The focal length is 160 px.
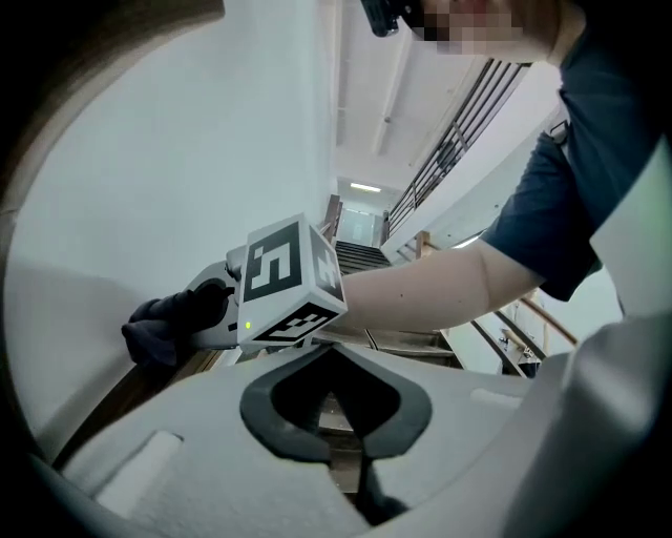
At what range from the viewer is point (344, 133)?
3552mm

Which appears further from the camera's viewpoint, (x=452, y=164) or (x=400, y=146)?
(x=400, y=146)

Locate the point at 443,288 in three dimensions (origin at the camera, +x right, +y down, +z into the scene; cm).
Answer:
(12.7, 2.3, 16.4)

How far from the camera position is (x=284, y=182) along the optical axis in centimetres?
50.4

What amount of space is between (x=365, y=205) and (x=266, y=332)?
508.1 cm

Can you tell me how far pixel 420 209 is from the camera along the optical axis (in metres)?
2.063

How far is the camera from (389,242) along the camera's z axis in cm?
328.3

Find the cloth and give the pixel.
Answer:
(162,326)

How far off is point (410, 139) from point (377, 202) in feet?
6.649

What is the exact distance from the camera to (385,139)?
136.57 inches

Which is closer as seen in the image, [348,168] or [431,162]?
[431,162]

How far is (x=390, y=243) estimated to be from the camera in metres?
3.205

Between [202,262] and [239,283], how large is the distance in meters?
0.161

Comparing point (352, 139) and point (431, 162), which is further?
point (352, 139)

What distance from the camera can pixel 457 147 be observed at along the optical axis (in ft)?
4.836

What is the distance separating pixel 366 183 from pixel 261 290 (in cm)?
506.9

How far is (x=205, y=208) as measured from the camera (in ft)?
0.674

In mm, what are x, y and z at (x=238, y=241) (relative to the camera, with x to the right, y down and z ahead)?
(-216, -62, 320)
